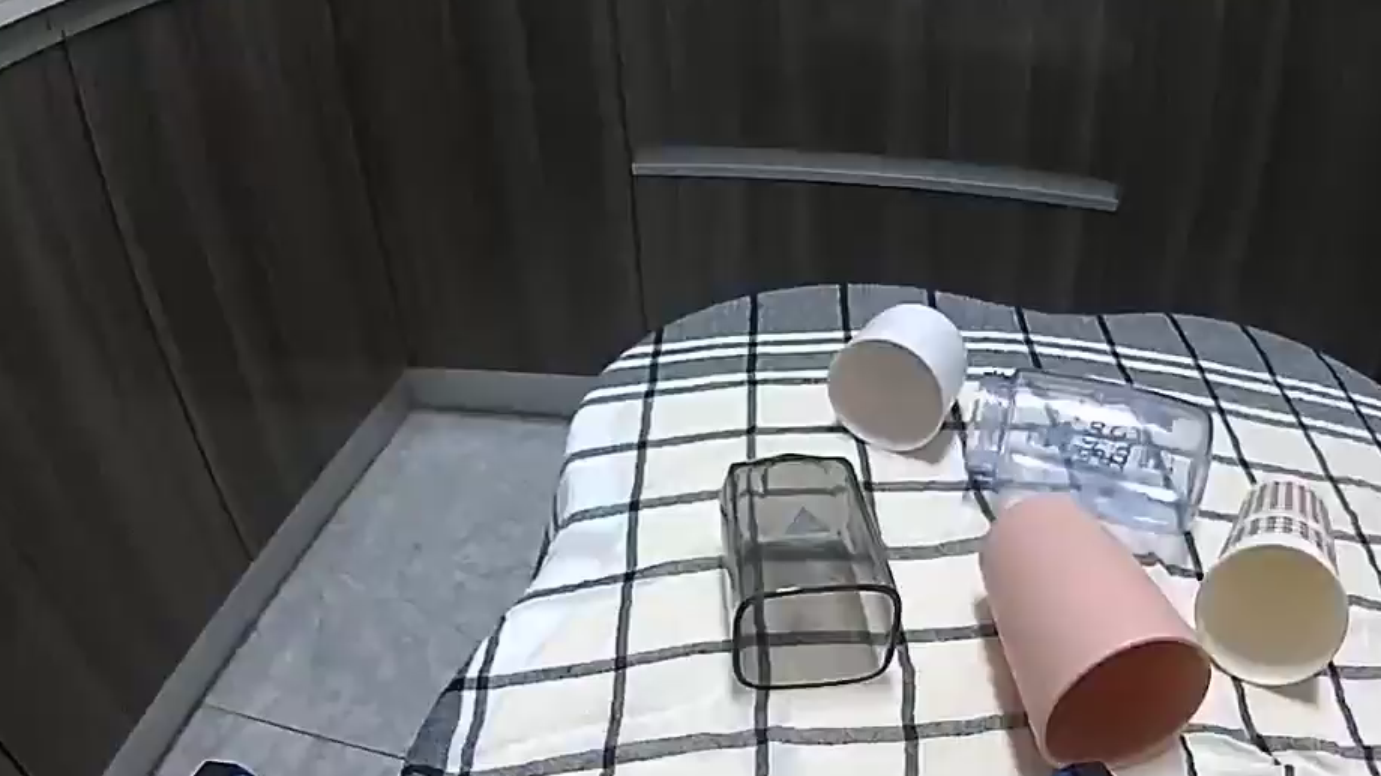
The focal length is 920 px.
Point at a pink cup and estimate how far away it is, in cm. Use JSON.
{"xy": [1089, 638], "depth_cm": 30.0}
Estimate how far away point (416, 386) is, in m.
1.405
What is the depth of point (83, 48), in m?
0.663
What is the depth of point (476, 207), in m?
1.177
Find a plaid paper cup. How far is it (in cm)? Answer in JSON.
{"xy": [1272, 577], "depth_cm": 32.9}
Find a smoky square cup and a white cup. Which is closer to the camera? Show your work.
Smoky square cup: pixel (803, 584), depth ≈ 41.2 cm
White cup: pixel (893, 377), depth ≈ 47.3 cm
Compare the depths: 41.2 < 47.3
Answer: smoky square cup
